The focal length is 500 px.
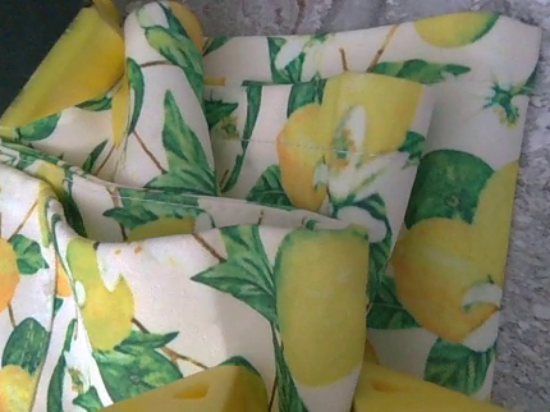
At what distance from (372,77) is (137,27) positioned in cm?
5.6

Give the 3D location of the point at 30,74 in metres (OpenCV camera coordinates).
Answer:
(-0.053, -0.028, 0.108)

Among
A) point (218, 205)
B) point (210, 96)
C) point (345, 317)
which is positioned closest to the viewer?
point (345, 317)

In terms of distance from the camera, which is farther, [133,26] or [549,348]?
[133,26]

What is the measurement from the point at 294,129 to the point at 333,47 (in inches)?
0.92

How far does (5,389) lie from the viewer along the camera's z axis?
134 millimetres

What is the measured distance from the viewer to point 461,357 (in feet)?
0.31

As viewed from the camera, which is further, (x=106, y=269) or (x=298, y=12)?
(x=298, y=12)

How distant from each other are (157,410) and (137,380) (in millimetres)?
31

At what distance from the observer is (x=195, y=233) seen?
0.310 feet

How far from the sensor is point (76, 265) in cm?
10.8

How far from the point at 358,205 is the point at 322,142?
0.66 inches

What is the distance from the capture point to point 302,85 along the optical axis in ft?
0.36

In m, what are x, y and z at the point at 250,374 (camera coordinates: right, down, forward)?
(-0.004, 0.029, 0.088)

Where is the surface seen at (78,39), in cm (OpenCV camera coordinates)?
(-4.2, -3.6, 10.7)

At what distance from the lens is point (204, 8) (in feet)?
0.46

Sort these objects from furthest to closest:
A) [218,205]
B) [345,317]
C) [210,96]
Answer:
[210,96] > [218,205] > [345,317]

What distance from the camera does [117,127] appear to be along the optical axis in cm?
12.9

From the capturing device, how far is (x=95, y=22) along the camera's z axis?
10.6 cm

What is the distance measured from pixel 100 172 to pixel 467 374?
0.10 meters

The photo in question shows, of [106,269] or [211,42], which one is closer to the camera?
[106,269]

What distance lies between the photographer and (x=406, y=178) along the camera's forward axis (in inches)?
3.56

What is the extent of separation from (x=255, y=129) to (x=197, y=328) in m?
0.05
